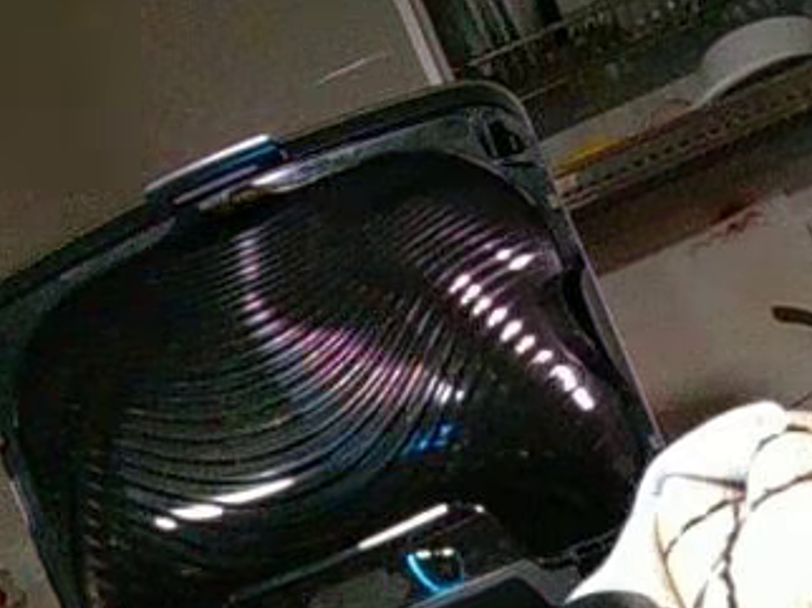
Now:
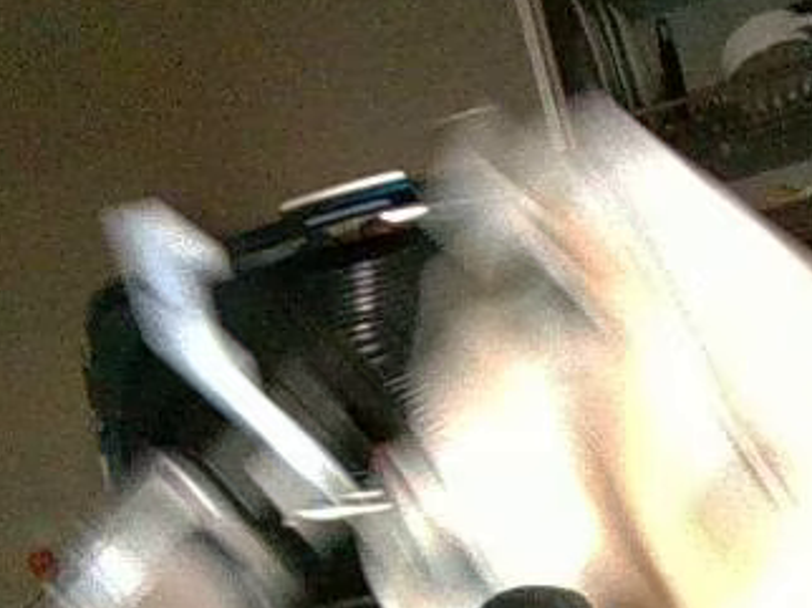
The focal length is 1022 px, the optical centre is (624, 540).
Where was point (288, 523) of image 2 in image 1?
moved
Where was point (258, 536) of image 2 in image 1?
moved
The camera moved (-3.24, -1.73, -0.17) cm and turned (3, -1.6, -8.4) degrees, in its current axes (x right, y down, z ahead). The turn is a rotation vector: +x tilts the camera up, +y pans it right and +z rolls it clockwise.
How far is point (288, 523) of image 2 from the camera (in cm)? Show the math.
Same point in image 1: it moved, so can't triangulate
Depth by eye: about 30.9 cm
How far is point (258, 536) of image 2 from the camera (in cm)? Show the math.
Same point in image 1: it moved, so can't triangulate
Depth by eye: about 30.8 cm
